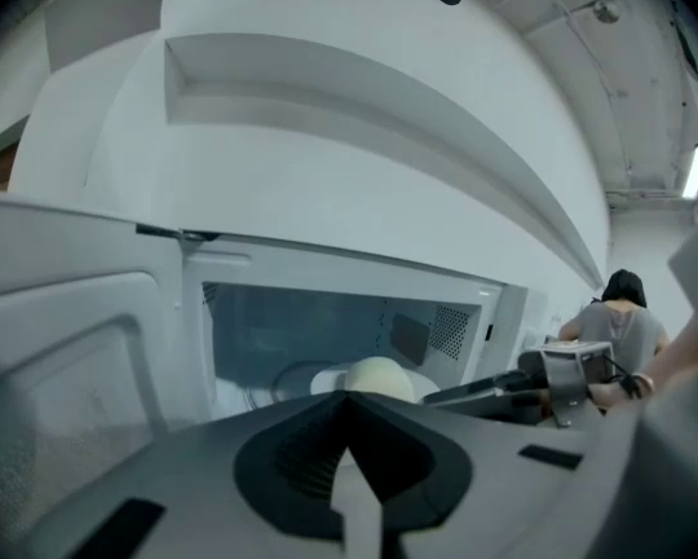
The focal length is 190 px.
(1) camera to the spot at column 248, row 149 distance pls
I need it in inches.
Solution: 15.3 inches
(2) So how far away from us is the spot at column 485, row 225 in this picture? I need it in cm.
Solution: 65.3 centimetres
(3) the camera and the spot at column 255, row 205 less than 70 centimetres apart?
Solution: yes
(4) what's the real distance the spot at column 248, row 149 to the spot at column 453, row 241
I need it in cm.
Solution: 64.0 centimetres
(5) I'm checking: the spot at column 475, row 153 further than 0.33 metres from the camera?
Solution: yes
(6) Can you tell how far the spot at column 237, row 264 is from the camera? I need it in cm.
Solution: 11.6 centimetres
